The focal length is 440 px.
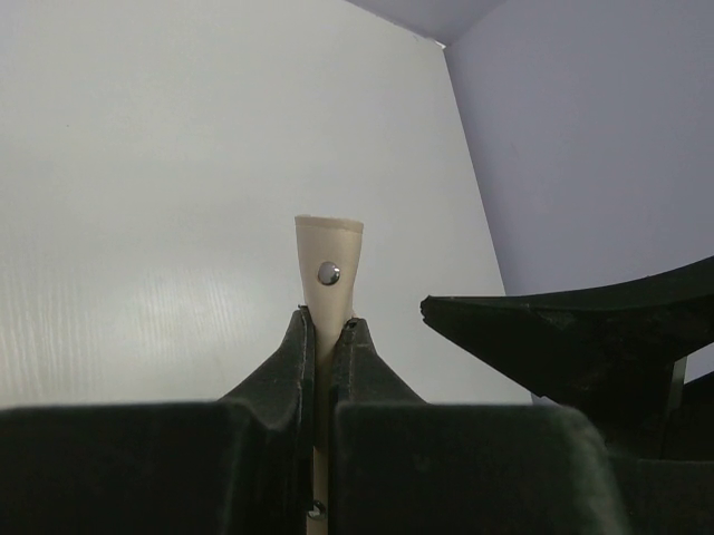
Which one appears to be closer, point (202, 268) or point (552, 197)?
point (202, 268)

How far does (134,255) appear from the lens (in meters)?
0.395

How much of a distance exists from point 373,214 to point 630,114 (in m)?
0.422

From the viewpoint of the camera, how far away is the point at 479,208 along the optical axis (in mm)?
797

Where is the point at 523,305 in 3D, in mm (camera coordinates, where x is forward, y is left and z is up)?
(159, -60, -12)

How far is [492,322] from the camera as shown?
0.169 metres

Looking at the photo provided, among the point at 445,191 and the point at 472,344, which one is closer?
the point at 472,344

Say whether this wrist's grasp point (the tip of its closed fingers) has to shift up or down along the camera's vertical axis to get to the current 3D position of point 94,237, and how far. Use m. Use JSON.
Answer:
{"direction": "up", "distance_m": 0.049}

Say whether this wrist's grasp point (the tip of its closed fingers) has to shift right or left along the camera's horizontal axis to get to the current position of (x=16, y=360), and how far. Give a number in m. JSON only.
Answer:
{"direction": "left", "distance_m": 0.251}

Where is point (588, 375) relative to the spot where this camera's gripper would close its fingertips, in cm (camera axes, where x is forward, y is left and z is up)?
(1.0, -9.0, -1.9)

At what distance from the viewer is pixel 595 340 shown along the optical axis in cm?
14.8

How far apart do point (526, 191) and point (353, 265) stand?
0.732m

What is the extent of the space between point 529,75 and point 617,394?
0.749 m

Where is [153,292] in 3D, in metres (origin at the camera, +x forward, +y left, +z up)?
(0.398, 0.189, -0.018)

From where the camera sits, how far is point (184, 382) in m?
0.397

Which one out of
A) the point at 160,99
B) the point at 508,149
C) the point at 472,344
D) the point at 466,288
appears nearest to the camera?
the point at 472,344

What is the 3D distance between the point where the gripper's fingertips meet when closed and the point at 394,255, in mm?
476

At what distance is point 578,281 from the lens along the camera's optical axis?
72.0 cm

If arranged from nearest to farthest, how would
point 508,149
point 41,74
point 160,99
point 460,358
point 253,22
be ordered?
point 41,74 → point 160,99 → point 253,22 → point 460,358 → point 508,149

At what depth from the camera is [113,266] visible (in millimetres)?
381

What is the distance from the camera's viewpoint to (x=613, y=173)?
26.48 inches

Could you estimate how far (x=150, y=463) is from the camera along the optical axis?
1.20 inches

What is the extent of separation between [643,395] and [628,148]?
0.633 meters

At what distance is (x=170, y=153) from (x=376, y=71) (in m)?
0.392

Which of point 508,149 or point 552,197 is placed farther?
point 508,149

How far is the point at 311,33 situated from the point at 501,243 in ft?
1.584

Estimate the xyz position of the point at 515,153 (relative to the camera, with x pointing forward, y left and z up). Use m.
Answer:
(0.789, -0.283, 0.217)
